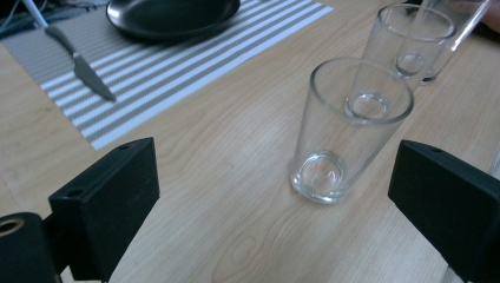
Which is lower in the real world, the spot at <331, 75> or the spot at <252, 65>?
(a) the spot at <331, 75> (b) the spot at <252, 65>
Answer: b
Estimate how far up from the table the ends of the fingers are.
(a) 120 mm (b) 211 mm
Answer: a
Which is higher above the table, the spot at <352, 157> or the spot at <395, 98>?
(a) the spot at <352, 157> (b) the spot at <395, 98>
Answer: b
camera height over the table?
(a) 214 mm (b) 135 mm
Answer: a
